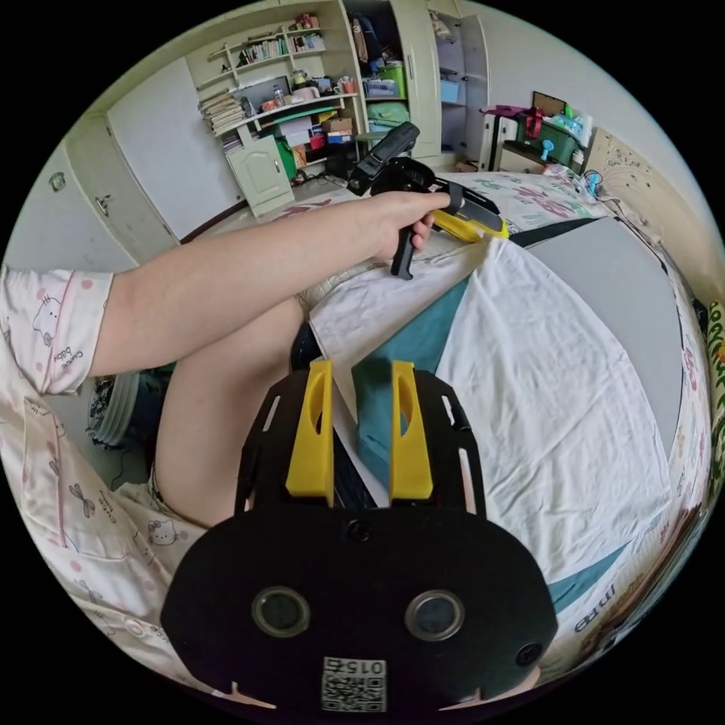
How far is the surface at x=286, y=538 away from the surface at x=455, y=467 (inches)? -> 2.2 inches
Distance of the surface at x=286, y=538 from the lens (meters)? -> 0.042 meters
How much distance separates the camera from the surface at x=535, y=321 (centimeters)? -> 18.8 centimeters
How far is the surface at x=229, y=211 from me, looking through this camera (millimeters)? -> 1966 millimeters
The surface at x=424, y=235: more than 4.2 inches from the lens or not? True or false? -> true
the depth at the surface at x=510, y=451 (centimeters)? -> 13.9 centimeters
